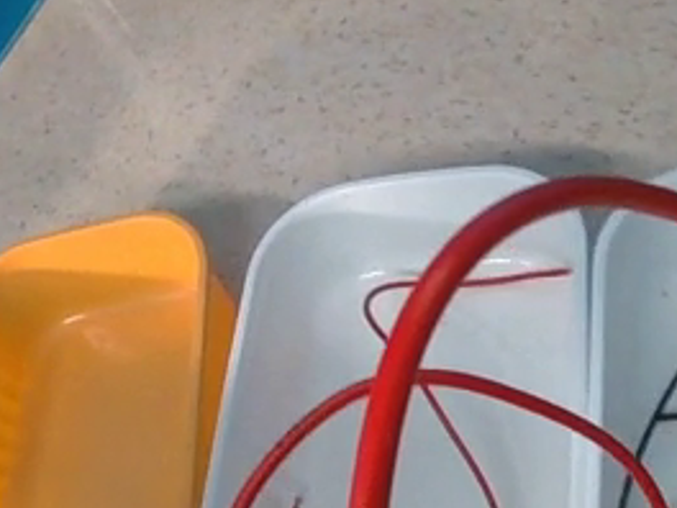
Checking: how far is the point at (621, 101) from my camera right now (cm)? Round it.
roughly 55 cm

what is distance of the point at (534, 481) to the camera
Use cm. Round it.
roughly 45 cm

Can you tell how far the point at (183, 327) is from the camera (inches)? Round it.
roughly 22 in

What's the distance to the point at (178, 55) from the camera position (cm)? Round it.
roughly 71 cm

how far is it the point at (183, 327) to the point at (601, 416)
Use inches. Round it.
roughly 10 in

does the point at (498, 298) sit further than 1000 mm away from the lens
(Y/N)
N

